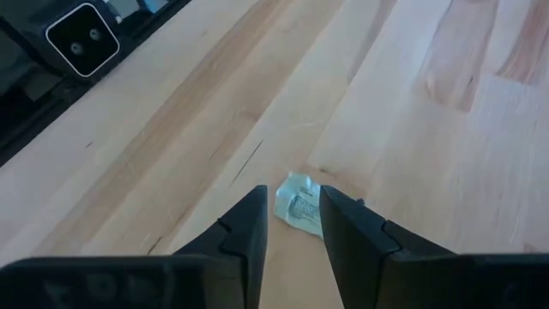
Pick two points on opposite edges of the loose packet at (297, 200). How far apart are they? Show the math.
True size ~ 3.3 cm
Edge pixels: (296, 173), (299, 228)
Apparent size = sqrt((299 - 296)**2 + (228 - 173)**2) = 55 px
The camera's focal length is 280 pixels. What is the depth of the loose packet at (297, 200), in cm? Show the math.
Distance from the camera = focal length * true size / apparent size = 280 * 3.3 / 55 = 16.8 cm
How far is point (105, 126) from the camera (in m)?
0.207
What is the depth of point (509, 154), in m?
0.183
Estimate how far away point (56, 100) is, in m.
0.217
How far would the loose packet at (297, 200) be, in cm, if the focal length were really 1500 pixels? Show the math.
Distance from the camera = focal length * true size / apparent size = 1500 * 3.3 / 55 = 90.0 cm
